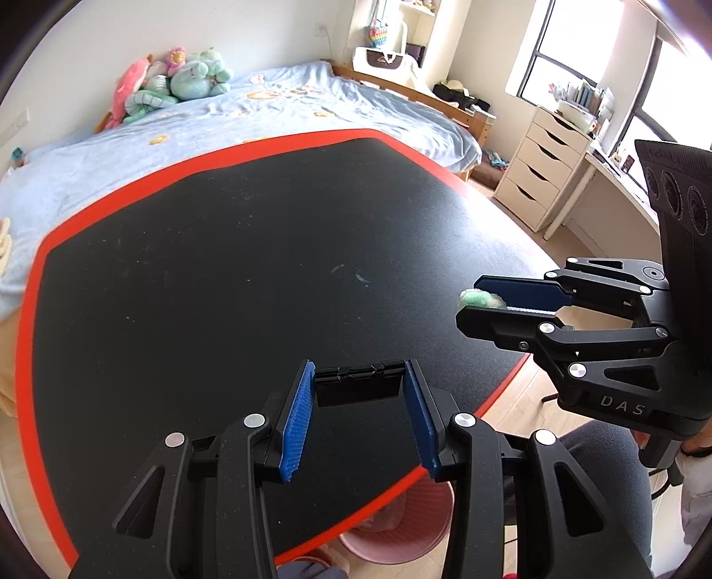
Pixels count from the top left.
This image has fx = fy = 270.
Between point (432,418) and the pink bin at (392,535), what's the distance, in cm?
55.8 centimetres
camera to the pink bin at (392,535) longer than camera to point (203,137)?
No
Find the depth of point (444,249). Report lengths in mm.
308 millimetres
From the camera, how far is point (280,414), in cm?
8.0 centimetres
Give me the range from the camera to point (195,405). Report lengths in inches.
6.5 inches
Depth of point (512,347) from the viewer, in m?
0.107 metres
